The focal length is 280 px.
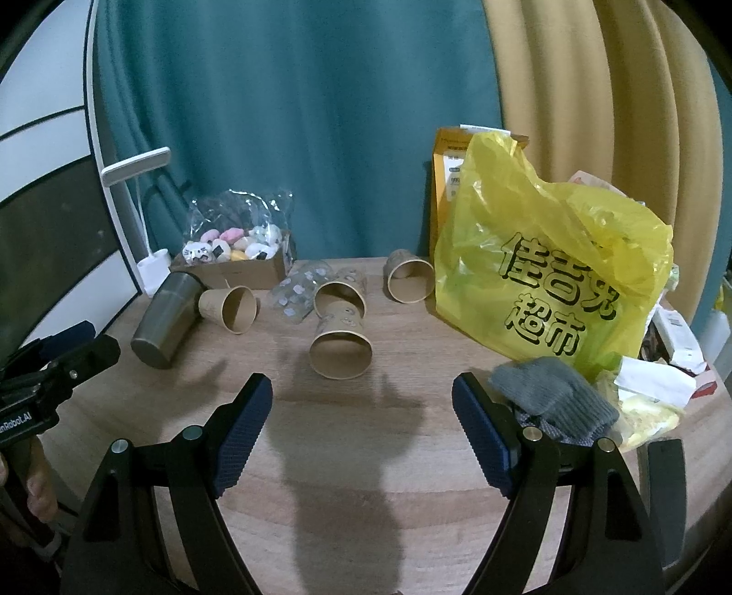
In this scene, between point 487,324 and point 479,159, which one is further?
point 487,324

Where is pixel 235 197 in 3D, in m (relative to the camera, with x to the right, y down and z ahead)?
(-0.244, -0.196, 0.476)

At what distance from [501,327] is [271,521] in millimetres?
330

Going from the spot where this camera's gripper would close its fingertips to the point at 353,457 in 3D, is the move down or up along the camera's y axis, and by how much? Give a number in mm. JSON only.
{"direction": "down", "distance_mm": 116}

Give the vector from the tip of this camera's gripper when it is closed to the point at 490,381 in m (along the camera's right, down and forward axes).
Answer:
(0.120, 0.041, 0.111)

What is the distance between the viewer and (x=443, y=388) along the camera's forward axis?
299 millimetres

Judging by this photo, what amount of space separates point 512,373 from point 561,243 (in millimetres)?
143

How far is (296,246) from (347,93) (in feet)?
1.084

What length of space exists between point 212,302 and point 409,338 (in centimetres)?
29.6

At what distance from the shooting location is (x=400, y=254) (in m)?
0.453

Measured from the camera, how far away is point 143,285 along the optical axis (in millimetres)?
547

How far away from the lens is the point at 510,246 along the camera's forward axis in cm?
30.7

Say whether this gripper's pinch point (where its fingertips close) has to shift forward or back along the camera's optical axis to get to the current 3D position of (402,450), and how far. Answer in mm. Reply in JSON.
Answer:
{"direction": "forward", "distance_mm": 114}

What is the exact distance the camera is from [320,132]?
1.474 feet

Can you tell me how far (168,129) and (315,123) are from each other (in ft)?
1.102

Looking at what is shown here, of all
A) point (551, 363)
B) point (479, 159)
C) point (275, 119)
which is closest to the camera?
point (551, 363)

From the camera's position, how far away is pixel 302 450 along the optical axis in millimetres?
250

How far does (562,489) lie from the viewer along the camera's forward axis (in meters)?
0.169

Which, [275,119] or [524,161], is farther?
[275,119]

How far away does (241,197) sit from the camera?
478 millimetres

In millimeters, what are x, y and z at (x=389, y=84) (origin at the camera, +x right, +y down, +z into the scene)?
(43, -350, 362)

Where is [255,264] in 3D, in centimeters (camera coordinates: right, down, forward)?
(-18.8, -6.1, 46.9)

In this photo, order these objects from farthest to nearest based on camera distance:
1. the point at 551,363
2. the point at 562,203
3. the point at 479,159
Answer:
the point at 479,159
the point at 551,363
the point at 562,203

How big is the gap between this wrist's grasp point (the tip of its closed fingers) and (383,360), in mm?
220

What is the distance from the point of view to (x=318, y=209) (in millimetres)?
550

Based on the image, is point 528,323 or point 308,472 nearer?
point 308,472

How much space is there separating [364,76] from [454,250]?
12.80 inches
